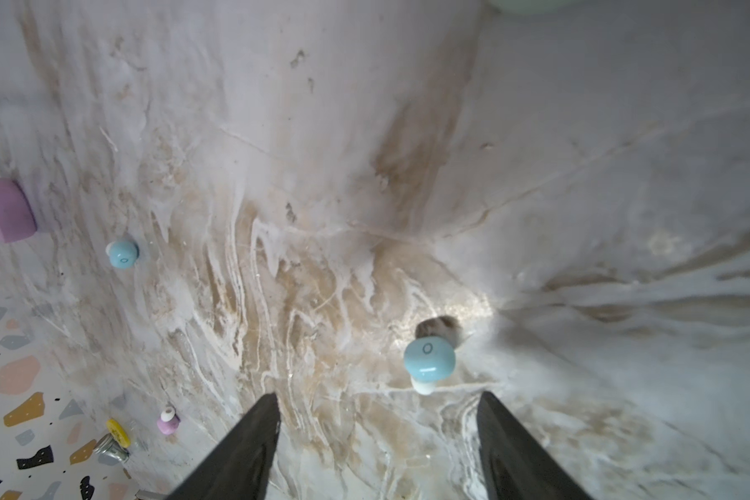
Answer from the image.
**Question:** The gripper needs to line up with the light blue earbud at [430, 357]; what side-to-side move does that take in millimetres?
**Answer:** About 19 millimeters right, I think.

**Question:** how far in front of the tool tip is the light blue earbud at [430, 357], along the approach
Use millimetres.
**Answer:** 17 millimeters from the fingertips.

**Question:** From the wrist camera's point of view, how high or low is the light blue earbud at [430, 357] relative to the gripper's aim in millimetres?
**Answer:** 4 millimeters up in the tool frame.

